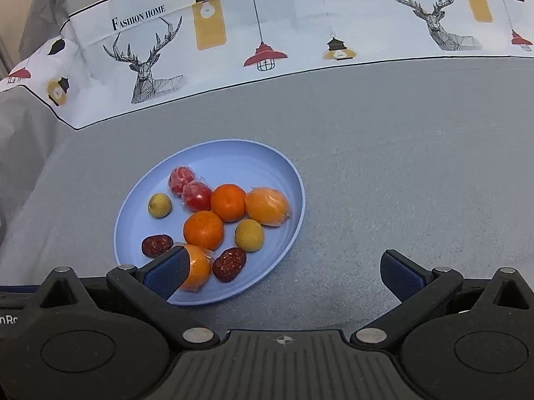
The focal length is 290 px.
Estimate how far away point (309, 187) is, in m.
0.301
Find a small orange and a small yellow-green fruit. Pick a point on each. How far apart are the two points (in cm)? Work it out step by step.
Small orange: at (199, 275), depth ≈ 22.1 cm
Small yellow-green fruit: at (160, 206), depth ≈ 28.7 cm
Difference across the image ≈ 7.9 cm
Depth difference = 28.7 − 22.1 = 6.6 cm
Distance = √(difference across the image² + depth difference²) = √(7.9² + 6.6²) = 10.3 cm
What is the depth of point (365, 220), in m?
0.263
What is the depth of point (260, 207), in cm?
25.7
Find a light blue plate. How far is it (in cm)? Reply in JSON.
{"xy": [245, 163], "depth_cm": 32.5}
